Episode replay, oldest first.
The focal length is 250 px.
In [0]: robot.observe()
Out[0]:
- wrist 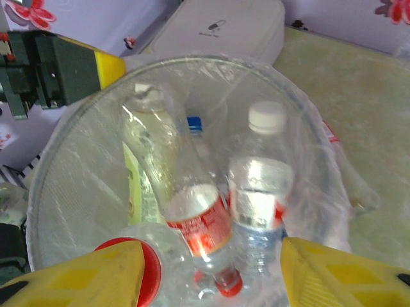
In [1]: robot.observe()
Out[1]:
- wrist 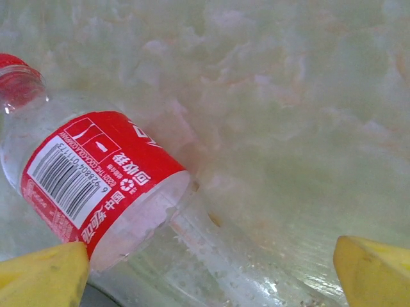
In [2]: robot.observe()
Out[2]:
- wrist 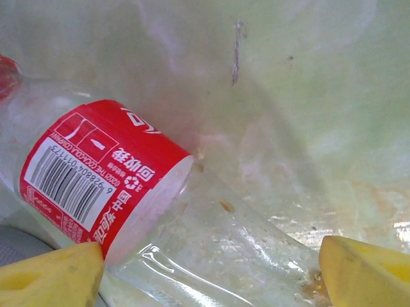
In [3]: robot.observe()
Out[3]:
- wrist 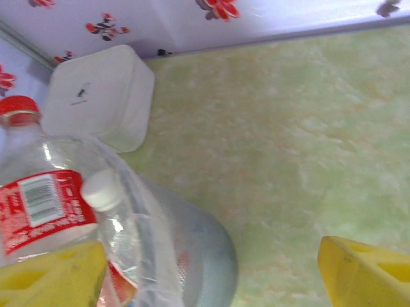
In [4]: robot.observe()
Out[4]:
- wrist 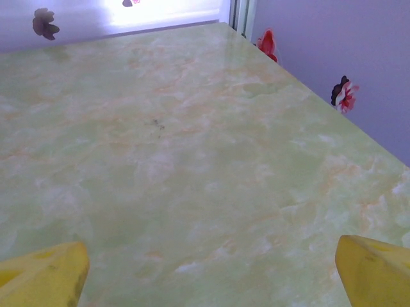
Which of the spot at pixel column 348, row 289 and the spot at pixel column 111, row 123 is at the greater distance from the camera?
The spot at pixel column 111, row 123 is the more distant one.

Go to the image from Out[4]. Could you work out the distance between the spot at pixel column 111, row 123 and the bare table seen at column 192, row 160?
roughly 94 mm

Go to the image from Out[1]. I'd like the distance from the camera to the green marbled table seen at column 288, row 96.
It's 107 mm away.

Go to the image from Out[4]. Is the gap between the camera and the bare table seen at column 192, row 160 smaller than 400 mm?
yes

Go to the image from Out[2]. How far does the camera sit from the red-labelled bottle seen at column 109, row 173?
105 mm.

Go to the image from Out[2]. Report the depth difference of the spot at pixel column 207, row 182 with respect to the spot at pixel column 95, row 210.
About 37 mm.

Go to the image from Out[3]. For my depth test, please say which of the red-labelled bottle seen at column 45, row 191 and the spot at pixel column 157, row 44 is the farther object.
I think the spot at pixel column 157, row 44.

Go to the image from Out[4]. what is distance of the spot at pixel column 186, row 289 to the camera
I'd estimate 147 mm.

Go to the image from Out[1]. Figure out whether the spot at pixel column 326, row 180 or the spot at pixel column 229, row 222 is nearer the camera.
It's the spot at pixel column 326, row 180.

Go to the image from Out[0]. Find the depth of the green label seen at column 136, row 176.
274 mm.

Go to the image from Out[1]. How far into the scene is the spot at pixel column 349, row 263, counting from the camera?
Its depth is about 84 mm.

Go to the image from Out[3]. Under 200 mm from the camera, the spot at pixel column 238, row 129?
no

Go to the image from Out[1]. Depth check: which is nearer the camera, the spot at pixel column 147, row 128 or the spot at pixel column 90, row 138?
The spot at pixel column 90, row 138 is closest.

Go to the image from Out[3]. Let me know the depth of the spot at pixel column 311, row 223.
Approximately 377 mm.

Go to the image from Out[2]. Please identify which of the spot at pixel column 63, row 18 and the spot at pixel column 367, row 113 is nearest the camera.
The spot at pixel column 367, row 113, I think.

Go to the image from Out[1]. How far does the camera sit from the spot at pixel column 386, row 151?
Depth: 95 mm.

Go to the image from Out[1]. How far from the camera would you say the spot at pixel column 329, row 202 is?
About 108 mm.

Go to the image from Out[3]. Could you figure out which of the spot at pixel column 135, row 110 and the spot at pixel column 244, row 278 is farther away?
I think the spot at pixel column 135, row 110.

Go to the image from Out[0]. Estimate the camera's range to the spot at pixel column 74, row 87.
It's about 229 mm away.

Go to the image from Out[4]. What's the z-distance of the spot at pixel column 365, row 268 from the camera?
The depth is 77 mm.

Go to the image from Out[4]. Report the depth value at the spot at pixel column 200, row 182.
Roughly 201 mm.

